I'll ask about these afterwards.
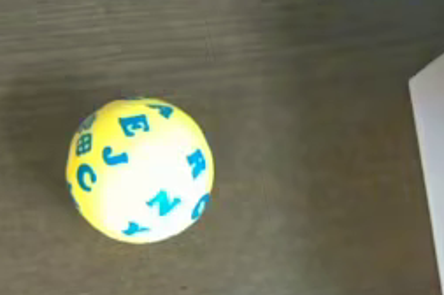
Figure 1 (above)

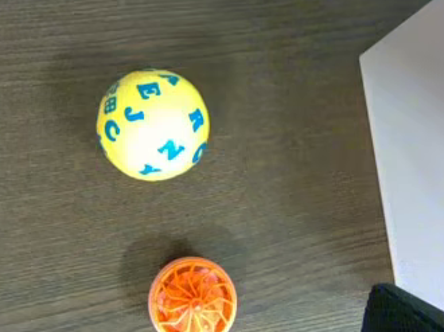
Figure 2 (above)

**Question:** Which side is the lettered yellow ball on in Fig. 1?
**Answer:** left

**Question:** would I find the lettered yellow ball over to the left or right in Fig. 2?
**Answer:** left

